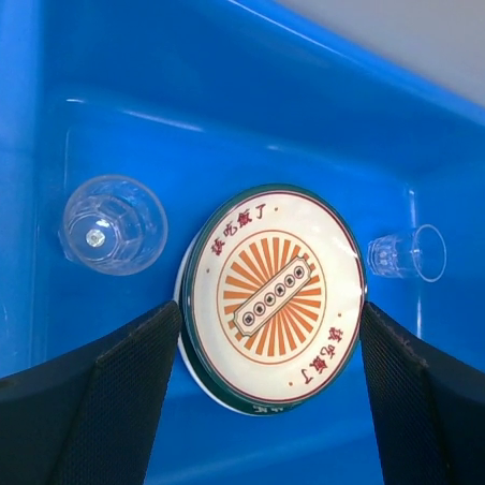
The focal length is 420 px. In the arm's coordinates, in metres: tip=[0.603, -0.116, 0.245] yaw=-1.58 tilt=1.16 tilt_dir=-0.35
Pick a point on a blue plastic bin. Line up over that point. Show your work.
Blue plastic bin: at (206, 99)
Going straight down, the gripper lands at: (100, 317)
Error right in the picture ≈ 0.055 m
Error up in the picture ≈ 0.177 m
Picture right, in the arm's axes = (cos(yaw), sin(yaw)) = (cos(-1.58), sin(-1.58)) = (-0.009, -1.000)
Picture up, in the arm's axes = (-sin(yaw), cos(yaw)) = (1.000, -0.009)
Move = error right × picture right + error up × picture up = 0.055 × (-0.009, -1.000) + 0.177 × (1.000, -0.009) = (0.177, -0.057) m
Target = tip + move = (0.603, -0.116) + (0.177, -0.057) = (0.780, -0.173) m
Distance to move = √(0.177² + (-0.057)²) = 0.186 m
Lined up before moving (within 0.02 m)? 0.186 ≥ 0.02, so no
